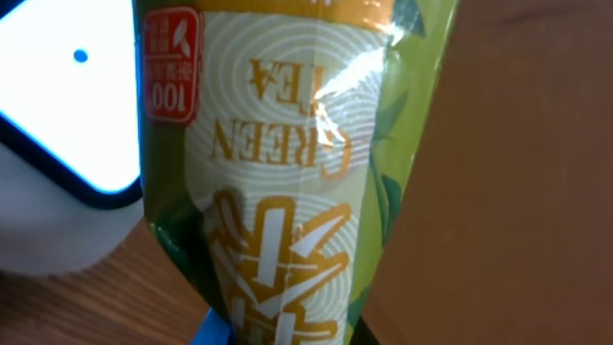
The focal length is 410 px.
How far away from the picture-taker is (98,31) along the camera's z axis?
0.380 ft

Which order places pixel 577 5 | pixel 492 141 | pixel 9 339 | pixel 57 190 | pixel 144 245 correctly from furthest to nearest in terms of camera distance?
pixel 492 141, pixel 144 245, pixel 577 5, pixel 9 339, pixel 57 190

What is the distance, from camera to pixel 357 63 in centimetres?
5.9

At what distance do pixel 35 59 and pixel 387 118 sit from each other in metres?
0.100

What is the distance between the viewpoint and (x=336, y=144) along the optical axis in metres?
0.060

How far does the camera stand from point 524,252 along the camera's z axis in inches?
13.68

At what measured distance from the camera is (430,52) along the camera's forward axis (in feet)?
0.213

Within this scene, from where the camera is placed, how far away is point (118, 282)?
0.662 feet

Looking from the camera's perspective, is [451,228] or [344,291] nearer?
[344,291]

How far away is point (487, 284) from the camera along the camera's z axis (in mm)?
408

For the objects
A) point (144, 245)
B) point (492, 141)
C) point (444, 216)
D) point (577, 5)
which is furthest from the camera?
point (444, 216)

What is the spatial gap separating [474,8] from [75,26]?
17.4cm

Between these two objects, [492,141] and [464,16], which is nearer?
[464,16]

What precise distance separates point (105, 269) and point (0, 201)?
0.090 m

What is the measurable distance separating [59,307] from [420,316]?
445 mm

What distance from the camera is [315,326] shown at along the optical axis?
0.063 m

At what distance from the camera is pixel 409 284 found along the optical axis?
461 mm

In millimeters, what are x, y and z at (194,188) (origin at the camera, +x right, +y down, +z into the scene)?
(-18, 3, 63)

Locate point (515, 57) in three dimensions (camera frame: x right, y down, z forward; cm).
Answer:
(10.7, -5.9, 21.1)

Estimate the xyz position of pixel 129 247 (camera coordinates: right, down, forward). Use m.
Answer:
(-0.092, 0.039, 0.208)

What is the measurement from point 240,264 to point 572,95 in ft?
0.737

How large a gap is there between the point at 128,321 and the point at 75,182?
0.373ft
